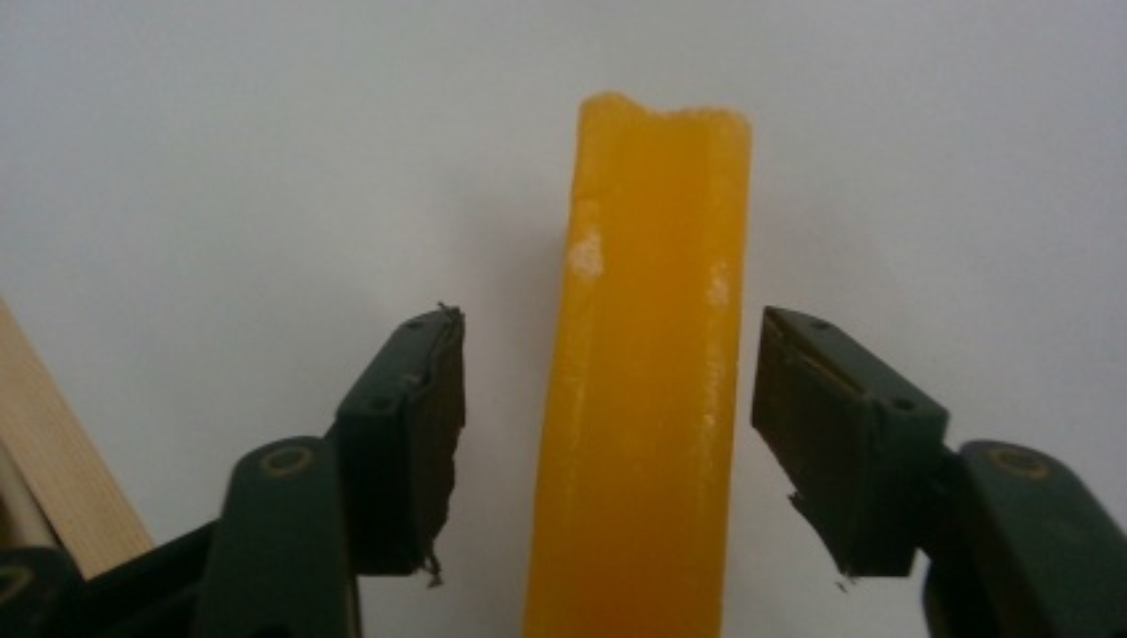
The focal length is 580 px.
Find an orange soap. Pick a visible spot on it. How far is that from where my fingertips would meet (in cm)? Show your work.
Where the fingertips would meet: at (608, 352), depth ~ 11.2 cm
Orange soap: at (636, 445), depth ~ 8.5 cm
Ahead = object depth - fingertip depth = 8.5 - 11.2 = -2.7 cm
Right of the fingertips ~ 0.2 cm
Down from the fingertips ~ 1.2 cm
Total distance = sqrt(ahead**2 + right**2 + down**2) = sqrt((-2.7)**2 + 0.2**2 + 1.2**2) = 3.0 cm
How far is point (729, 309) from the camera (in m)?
0.088
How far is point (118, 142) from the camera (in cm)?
16.5
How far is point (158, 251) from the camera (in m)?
0.159
